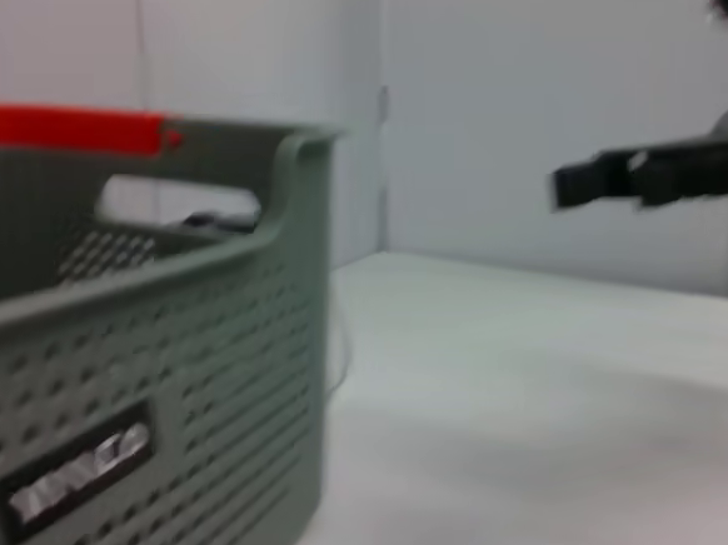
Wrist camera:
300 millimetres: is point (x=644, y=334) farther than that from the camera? Yep.
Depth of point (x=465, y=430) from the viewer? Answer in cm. 48.2 centimetres.
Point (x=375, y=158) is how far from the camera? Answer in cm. 92.6 centimetres.
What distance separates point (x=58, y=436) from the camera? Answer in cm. 21.2 centimetres.
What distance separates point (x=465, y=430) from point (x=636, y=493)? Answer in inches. 4.3 inches.
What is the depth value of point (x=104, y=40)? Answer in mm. 543 millimetres.
